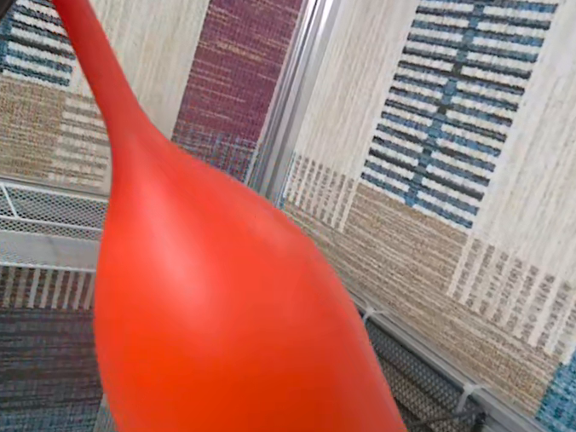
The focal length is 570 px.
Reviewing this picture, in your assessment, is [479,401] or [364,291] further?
[364,291]

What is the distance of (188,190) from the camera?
5.65 inches

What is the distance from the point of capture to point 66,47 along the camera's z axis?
60.6 centimetres

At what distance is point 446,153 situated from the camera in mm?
617

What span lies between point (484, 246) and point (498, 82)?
0.147 meters

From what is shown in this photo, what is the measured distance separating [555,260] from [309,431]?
450mm

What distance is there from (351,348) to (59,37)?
1.832 feet

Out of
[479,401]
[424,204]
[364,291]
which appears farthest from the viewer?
[364,291]

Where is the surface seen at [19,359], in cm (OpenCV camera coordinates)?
(-34.4, 17.1, 68.9)

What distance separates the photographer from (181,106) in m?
0.715

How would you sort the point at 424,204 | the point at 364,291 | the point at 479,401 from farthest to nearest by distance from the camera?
the point at 364,291 → the point at 424,204 → the point at 479,401

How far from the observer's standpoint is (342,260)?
2.346 feet

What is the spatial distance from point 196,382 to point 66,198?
21.73 inches

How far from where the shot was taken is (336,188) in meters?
0.732

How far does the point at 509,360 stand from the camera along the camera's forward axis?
552 mm

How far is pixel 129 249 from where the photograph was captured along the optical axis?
141 millimetres

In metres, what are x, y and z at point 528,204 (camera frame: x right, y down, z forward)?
(0.213, -0.008, 0.550)

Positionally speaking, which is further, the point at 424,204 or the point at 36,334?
the point at 36,334

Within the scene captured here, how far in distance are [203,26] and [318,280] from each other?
0.602m

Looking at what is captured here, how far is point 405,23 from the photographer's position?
67.6cm

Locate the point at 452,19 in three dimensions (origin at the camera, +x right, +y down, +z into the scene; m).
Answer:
(0.165, -0.188, 0.630)

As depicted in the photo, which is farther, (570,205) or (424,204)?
(424,204)

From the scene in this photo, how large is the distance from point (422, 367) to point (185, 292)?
0.477 meters
